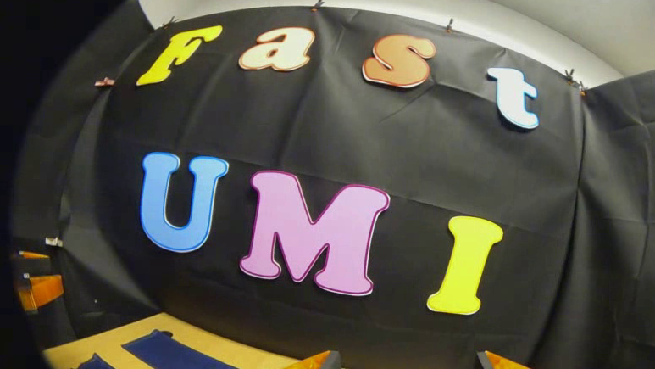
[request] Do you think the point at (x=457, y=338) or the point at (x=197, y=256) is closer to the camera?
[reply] the point at (x=457, y=338)
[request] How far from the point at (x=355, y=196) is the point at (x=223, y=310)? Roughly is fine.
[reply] 561 mm
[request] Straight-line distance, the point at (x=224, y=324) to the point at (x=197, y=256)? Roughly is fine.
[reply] 248 mm
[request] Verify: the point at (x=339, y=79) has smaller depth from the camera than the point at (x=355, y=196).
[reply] no
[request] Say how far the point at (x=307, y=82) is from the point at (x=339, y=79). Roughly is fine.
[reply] 103 mm
